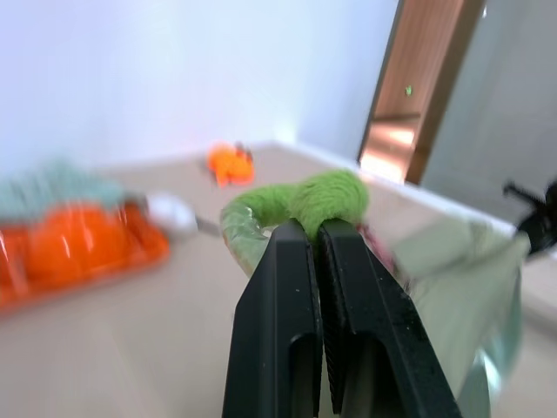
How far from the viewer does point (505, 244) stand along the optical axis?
265mm

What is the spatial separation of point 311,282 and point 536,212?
33.9 centimetres

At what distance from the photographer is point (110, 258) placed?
370mm

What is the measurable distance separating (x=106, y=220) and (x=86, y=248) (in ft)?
0.125

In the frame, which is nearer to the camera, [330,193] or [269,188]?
[330,193]

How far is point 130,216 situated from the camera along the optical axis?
43.4 centimetres

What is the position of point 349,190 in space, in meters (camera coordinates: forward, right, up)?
(0.091, 0.018, 0.005)

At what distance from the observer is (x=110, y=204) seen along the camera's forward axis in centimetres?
46.0

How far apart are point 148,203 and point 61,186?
143mm

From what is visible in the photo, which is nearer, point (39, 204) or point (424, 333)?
point (424, 333)

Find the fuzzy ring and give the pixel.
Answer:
(305, 195)

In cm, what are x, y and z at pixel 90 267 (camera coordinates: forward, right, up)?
(35.6, -20.1, -6.1)

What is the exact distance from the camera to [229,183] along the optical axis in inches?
25.18

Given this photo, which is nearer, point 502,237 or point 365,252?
point 365,252

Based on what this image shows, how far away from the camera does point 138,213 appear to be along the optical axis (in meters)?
0.430

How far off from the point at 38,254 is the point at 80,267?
4.0 cm

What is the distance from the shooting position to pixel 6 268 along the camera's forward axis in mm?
349

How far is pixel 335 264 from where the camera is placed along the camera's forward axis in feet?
0.229
